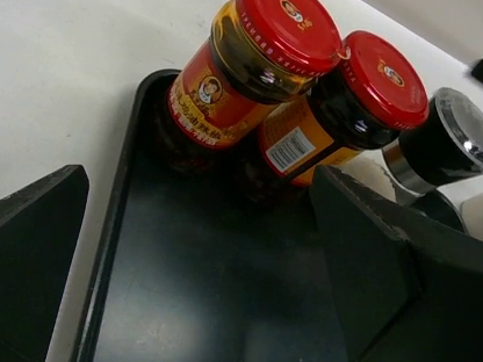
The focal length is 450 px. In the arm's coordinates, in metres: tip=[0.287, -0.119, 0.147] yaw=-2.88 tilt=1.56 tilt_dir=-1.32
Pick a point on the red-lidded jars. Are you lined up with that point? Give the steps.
Red-lidded jars: at (285, 26)
Where the gripper would land if it went straight down: (68, 291)
Offset right in the image ≈ 0.045 m
Offset up in the image ≈ 0.100 m
Image right, in the arm's axes = (cos(yaw), sin(yaw)) = (cos(-2.88), sin(-2.88)) = (-0.966, -0.259)
Image up, in the arm's axes = (-sin(yaw), cos(yaw)) = (0.259, -0.966)
Move = offset right × image right + offset up × image up = 0.045 × (-0.966, -0.259) + 0.100 × (0.259, -0.966) = (-0.018, -0.108) m
Goal = tip + move = (0.287, -0.119) + (-0.018, -0.108) = (0.269, -0.227) m
Length of the move = √((-0.018)² + (-0.108)²) = 0.109 m
Lined up (within 0.02 m)? 0.109 ≥ 0.02, so no
